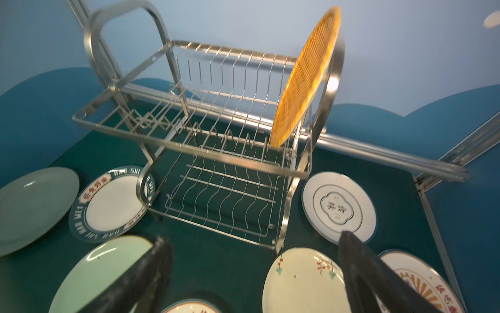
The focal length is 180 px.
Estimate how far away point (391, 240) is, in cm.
45.6
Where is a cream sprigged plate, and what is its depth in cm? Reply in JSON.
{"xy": [304, 286], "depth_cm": 37.9}
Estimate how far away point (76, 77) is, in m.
0.601
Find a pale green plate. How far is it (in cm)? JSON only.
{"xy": [103, 265], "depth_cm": 39.3}
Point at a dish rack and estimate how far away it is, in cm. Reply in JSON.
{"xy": [228, 186], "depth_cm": 52.9}
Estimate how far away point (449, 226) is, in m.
0.463
